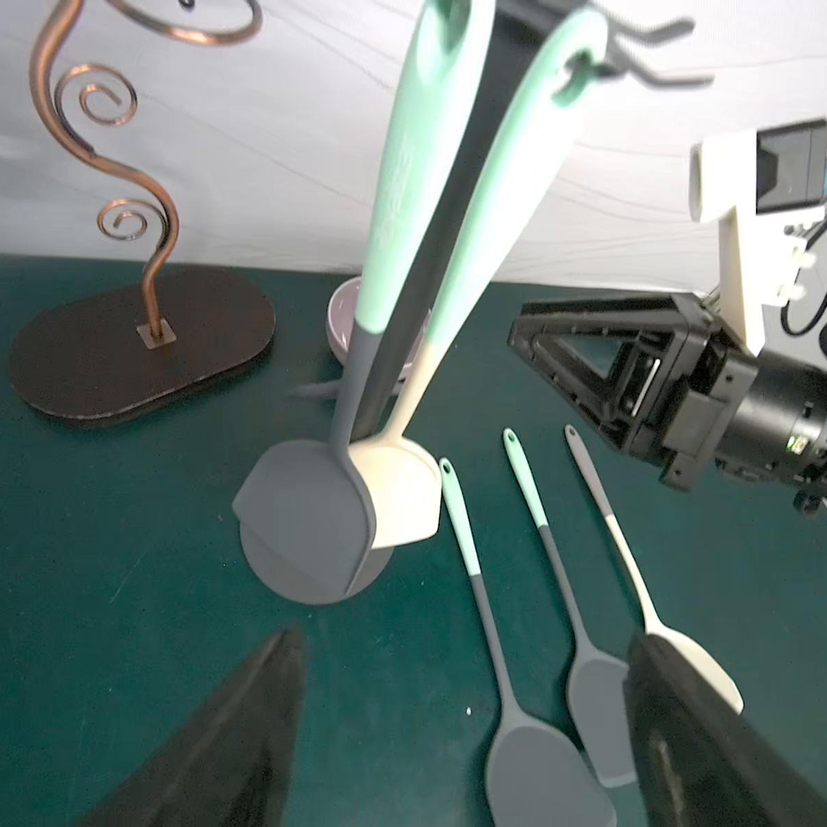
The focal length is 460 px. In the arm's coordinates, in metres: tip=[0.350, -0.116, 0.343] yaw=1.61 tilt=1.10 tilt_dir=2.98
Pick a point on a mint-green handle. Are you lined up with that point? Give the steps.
Mint-green handle: at (451, 36)
Going straight down, the gripper lands at: (309, 714)
Offset right in the picture ≈ -0.025 m, ignoring height (the point only appears right of the landing spot because of the viewpoint)
Offset up in the picture ≈ 0.111 m
Picture right, in the arm's axes = (cos(yaw), sin(yaw)) = (cos(1.61), sin(1.61)) = (-0.039, 0.999)
Picture up, in the arm's axes = (-sin(yaw), cos(yaw)) = (-0.999, -0.039)
Move = offset right × picture right + offset up × picture up = -0.025 × (-0.039, 0.999) + 0.111 × (-0.999, -0.039) = (-0.110, -0.029) m
New position = tip + move = (0.350, -0.116) + (-0.110, -0.029) = (0.240, -0.145) m
Distance to move = √((-0.110)² + (-0.029)²) = 0.114 m
Lined up (within 0.02 m)? 0.114 ≥ 0.02, so no
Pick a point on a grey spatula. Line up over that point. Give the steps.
Grey spatula: at (543, 790)
Going straight down, the gripper lands at: (309, 714)
Offset right in the picture ≈ 0.183 m
Offset up in the picture ≈ -0.047 m
Picture right, in the arm's axes = (cos(yaw), sin(yaw)) = (cos(1.61), sin(1.61)) = (-0.039, 0.999)
Picture up, in the arm's axes = (-sin(yaw), cos(yaw)) = (-0.999, -0.039)
Move = offset right × picture right + offset up × picture up = 0.183 × (-0.039, 0.999) + (-0.047) × (-0.999, -0.039) = (0.040, 0.185) m
New position = tip + move = (0.350, -0.116) + (0.040, 0.185) = (0.390, 0.069) m
Distance to move = √(0.040² + 0.185²) = 0.189 m
Lined up before moving (within 0.02 m)? 0.189 ≥ 0.02, so no
